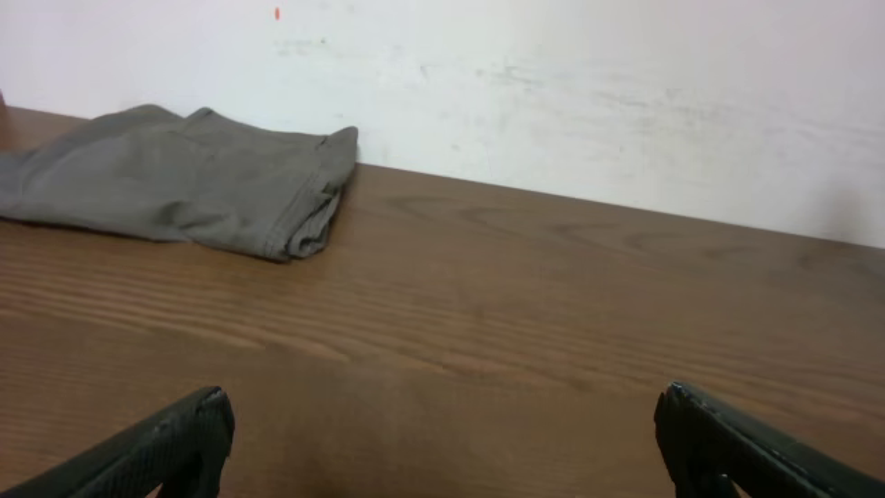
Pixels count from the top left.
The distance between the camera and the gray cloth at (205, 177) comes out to 40.3 cm.
